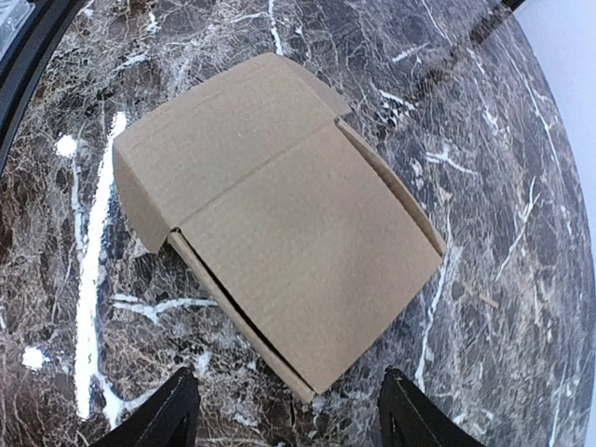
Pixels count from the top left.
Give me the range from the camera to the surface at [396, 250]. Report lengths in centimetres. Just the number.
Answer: 16.1
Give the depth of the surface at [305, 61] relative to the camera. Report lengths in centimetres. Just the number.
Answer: 25.7
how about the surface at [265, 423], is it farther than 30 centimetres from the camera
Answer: nope
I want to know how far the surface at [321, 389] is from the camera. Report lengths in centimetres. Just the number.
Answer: 13.4
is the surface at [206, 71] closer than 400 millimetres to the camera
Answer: yep
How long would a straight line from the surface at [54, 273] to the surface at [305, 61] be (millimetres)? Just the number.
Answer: 257
